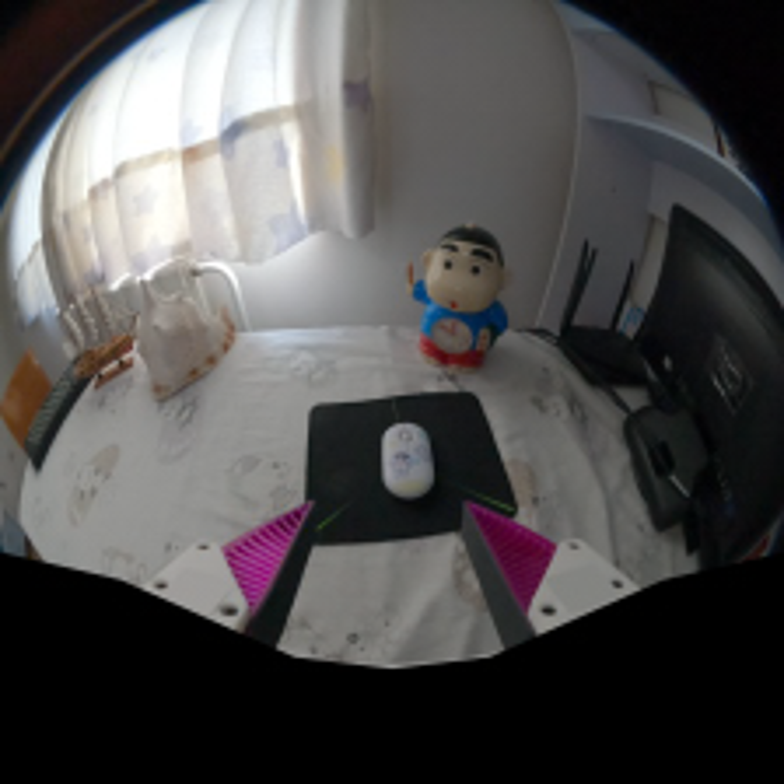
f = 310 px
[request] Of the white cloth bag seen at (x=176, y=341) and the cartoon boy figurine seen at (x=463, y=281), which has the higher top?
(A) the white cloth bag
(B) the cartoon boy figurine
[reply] B
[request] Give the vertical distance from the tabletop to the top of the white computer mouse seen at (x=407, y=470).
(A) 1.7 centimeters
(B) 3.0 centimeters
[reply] B
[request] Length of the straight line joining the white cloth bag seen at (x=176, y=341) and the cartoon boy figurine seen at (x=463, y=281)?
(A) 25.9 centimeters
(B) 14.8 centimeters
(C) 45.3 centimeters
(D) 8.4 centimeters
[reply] C
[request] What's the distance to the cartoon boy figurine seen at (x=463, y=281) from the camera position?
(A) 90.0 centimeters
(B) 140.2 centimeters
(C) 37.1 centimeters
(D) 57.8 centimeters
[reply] C
